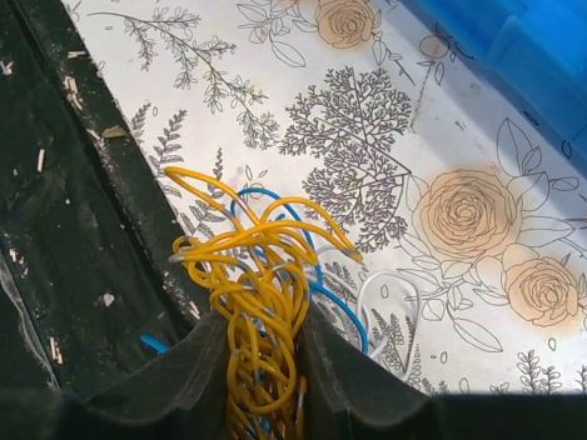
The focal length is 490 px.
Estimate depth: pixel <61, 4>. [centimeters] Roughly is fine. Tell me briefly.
The camera is separated from pixel <61, 4> by 28 cm.
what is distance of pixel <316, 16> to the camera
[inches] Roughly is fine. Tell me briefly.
The range from the camera to pixel <316, 16> is 9 in.
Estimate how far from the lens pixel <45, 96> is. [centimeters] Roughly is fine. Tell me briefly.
Pixel <45, 96> has a depth from the camera of 26 cm.
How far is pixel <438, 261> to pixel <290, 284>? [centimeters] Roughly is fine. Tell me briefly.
Measured point to point, pixel <438, 261> and pixel <290, 284> are 9 cm apart.
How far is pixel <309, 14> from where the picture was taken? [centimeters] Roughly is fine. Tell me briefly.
From where the picture was taken, pixel <309, 14> is about 24 cm away.
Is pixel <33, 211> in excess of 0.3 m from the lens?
No.
